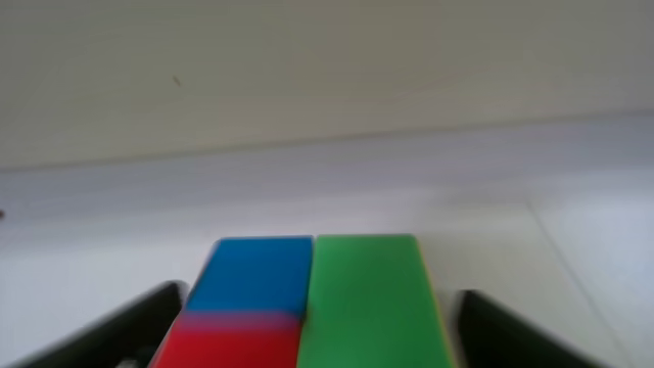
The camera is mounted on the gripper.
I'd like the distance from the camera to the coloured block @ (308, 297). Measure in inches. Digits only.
3.1
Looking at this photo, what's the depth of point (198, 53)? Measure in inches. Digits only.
6.4
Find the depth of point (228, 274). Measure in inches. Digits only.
3.4
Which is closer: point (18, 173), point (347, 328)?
point (347, 328)
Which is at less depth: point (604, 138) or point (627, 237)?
point (627, 237)
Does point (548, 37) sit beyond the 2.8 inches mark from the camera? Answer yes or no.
Yes.
